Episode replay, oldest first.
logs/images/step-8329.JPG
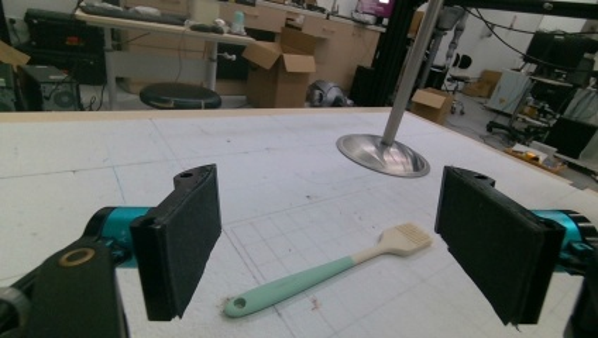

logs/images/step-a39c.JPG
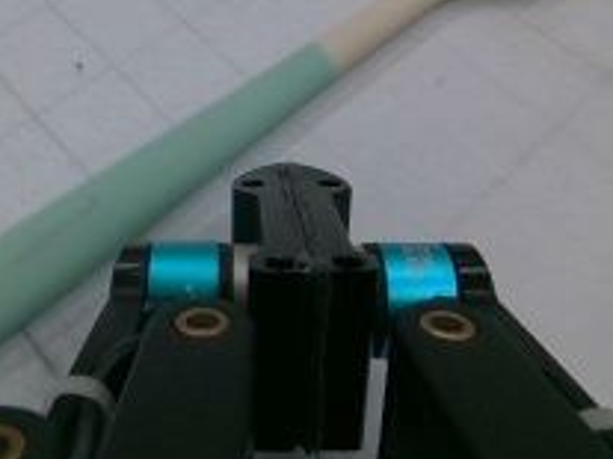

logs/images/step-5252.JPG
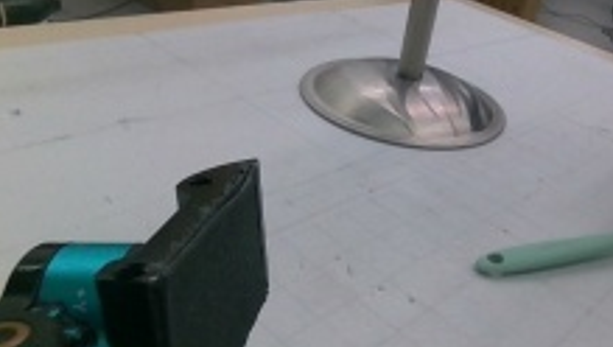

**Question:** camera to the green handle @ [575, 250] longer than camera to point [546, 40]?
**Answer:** Nope.

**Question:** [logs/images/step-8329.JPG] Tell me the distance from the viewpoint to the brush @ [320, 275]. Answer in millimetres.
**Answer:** 234 millimetres.

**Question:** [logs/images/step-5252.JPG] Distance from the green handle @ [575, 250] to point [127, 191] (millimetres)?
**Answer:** 218 millimetres.

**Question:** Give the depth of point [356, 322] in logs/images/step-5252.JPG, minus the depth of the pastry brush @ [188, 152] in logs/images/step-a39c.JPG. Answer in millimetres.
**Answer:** 121 millimetres.

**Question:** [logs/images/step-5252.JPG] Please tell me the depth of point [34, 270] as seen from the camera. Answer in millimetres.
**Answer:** 81 millimetres.

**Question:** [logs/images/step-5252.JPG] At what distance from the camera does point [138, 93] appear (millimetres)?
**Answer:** 398 millimetres.

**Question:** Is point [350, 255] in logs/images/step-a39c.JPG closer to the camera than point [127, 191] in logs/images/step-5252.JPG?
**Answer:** Yep.

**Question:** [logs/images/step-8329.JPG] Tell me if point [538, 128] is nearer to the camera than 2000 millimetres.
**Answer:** Nope.

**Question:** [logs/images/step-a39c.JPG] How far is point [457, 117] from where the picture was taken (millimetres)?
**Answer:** 137 millimetres.

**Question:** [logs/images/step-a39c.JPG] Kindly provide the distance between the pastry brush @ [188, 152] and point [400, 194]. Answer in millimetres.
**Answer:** 41 millimetres.

